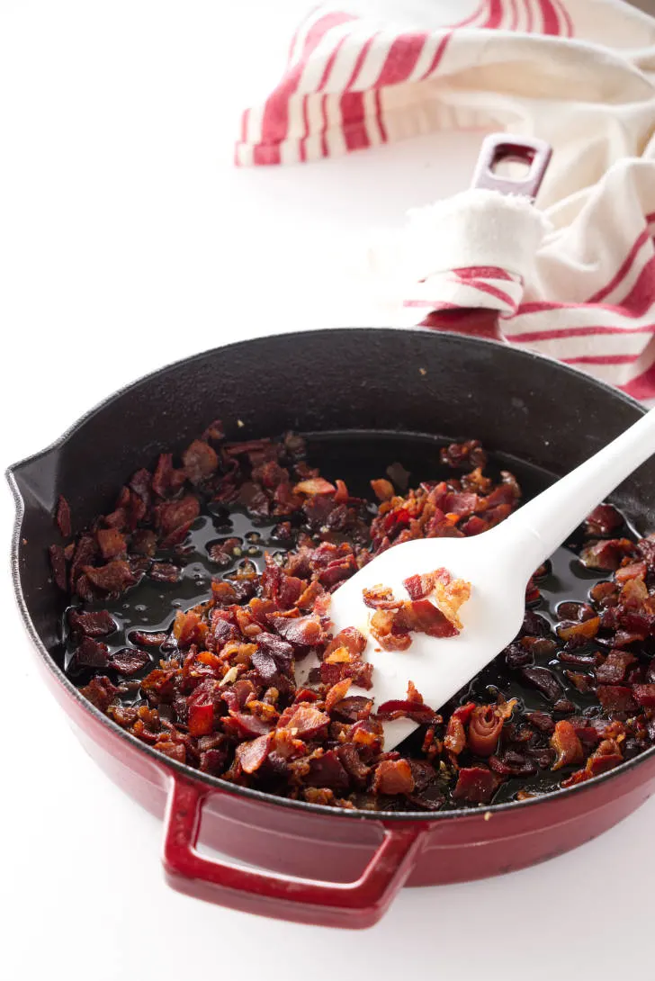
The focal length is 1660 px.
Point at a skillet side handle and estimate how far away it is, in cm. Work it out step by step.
Pixel: (282, 887)
Opposite edges: (165, 852), (396, 892)
Span in the image = sqrt((396 - 165)^2 + (892 - 852)^2) = 234 px
Physical span: about 8.7 cm
Depth = focal length * physical span / span in the image = 1660 * 8.7 / 234 = 61.7 cm
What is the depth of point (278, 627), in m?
0.783
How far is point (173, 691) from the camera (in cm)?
77.6
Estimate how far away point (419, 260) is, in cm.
99.4
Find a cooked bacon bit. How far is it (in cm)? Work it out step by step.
Pixel: (408, 711)
Opposite edges: (380, 706), (440, 716)
Span in the image = sqrt((440 - 380)^2 + (716 - 706)^2) = 61 px
Physical span: about 2.8 cm
Depth = focal length * physical span / span in the image = 1660 * 2.8 / 61 = 76.2 cm
